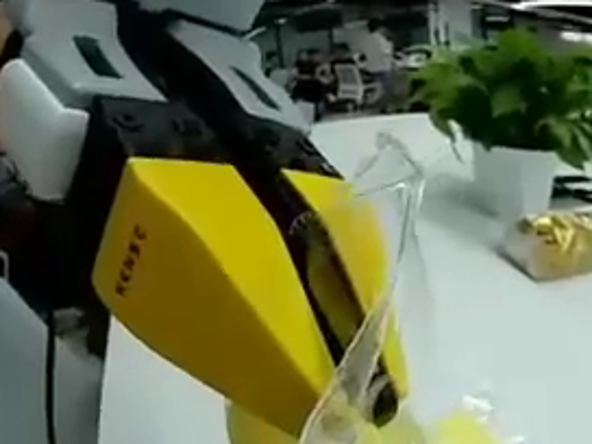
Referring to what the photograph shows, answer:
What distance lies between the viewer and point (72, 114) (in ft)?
0.256

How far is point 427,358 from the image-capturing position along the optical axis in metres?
0.416

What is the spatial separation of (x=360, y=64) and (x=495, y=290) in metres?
5.183

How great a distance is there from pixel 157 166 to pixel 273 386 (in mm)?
38

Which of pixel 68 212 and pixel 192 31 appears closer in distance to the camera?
pixel 68 212

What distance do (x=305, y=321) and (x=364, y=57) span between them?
5.729m

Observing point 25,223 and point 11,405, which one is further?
point 25,223

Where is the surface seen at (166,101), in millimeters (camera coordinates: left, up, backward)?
(27, 26, -92)

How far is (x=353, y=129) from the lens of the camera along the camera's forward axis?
1.608 m

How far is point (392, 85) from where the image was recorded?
513.9cm

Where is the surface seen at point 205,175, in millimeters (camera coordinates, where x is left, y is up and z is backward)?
(15, 8, -76)

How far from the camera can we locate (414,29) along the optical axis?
212.80 inches

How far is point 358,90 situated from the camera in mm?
5201

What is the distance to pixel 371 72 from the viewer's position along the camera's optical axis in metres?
5.249

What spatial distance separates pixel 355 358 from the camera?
0.065 m

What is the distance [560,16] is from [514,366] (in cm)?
604.9

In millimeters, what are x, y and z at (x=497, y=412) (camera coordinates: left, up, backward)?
(-169, -154, -334)

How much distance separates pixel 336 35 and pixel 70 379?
566.6 cm

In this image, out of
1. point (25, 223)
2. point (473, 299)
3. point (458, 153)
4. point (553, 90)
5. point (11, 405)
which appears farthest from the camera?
point (25, 223)

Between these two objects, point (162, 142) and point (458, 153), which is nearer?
point (162, 142)

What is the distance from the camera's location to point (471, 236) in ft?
2.218

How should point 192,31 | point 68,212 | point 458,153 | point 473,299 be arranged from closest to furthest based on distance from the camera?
point 68,212
point 192,31
point 473,299
point 458,153

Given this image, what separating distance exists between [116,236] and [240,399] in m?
0.033
